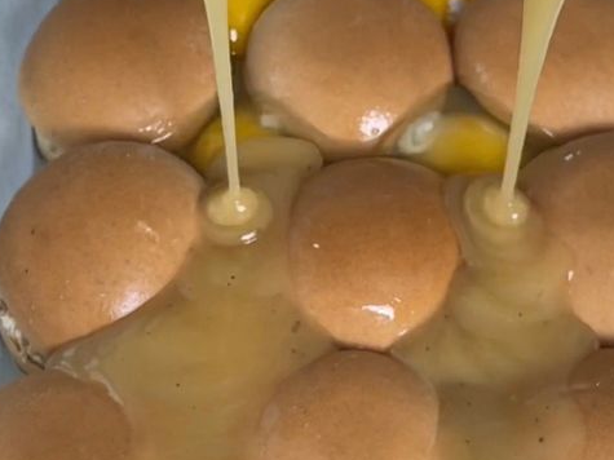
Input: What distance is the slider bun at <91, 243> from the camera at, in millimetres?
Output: ~559 mm.
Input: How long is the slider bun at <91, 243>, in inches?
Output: ~2.7 in.
